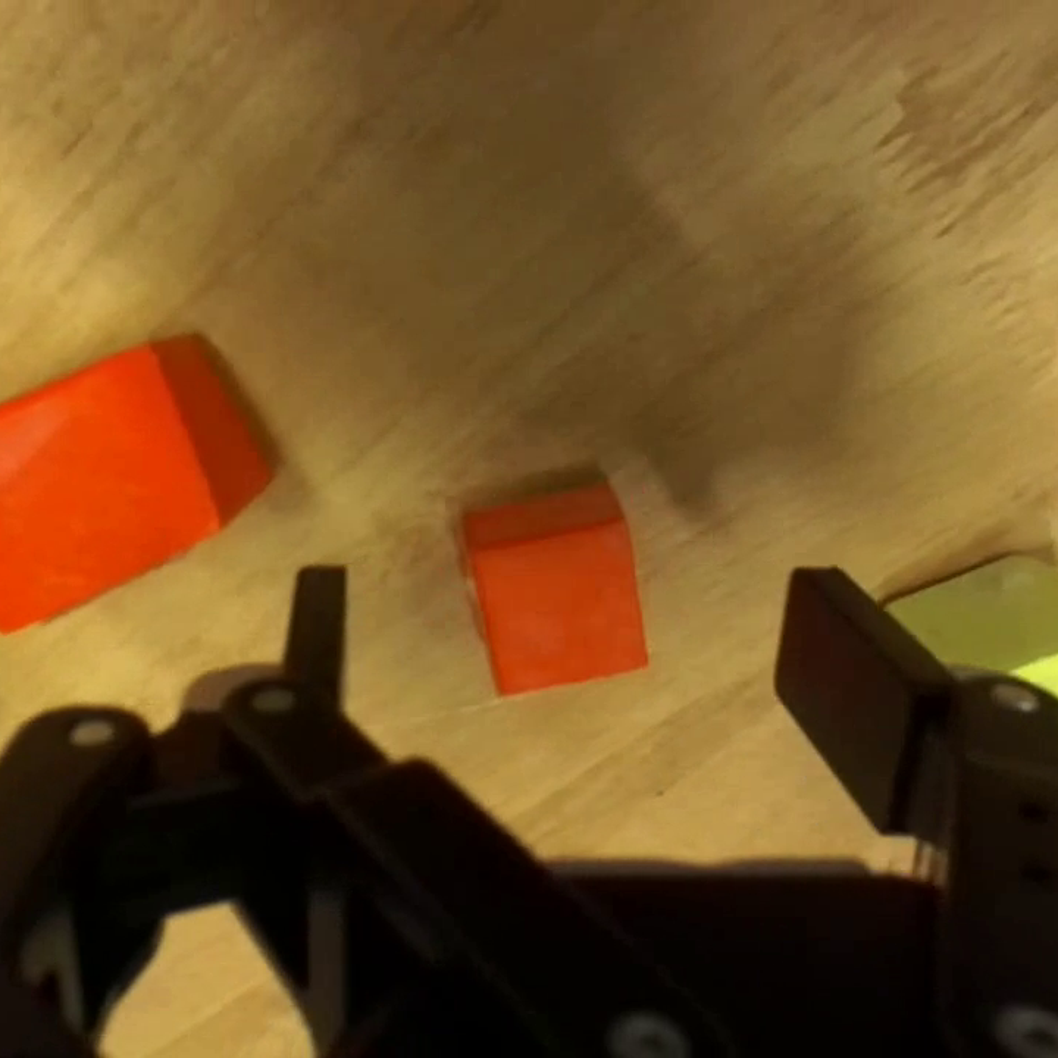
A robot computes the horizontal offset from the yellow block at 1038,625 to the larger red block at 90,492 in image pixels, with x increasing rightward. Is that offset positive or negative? negative
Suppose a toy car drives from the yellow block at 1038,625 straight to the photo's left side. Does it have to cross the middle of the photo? yes
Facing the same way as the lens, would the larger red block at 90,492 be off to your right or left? left
